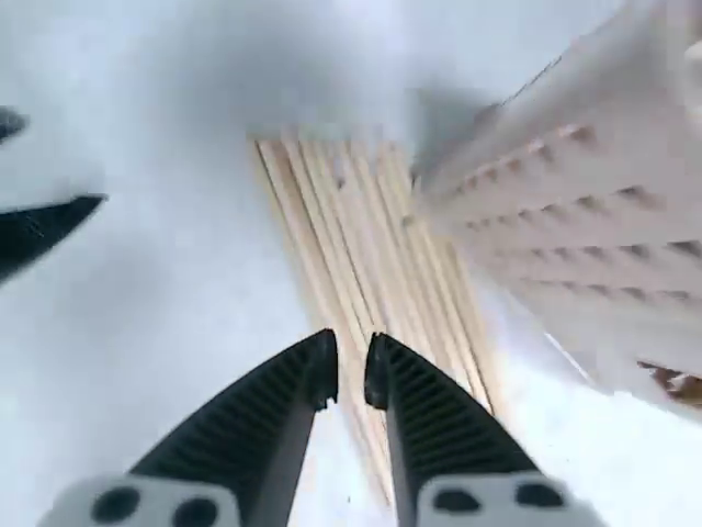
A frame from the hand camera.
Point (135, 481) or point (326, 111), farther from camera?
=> Point (326, 111) is further away.
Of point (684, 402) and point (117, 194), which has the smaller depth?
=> Point (684, 402) is nearer.
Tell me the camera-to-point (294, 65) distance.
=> Maybe 22.6 cm.
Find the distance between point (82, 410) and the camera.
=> 22.4 cm, roughly.
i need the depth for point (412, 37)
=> The depth is 23.0 cm.
